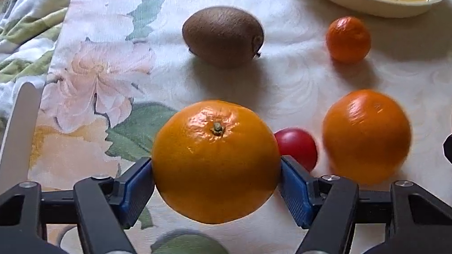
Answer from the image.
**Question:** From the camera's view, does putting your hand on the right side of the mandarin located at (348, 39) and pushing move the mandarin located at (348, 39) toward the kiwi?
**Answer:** yes

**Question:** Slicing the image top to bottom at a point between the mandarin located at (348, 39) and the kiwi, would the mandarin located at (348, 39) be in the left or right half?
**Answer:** right

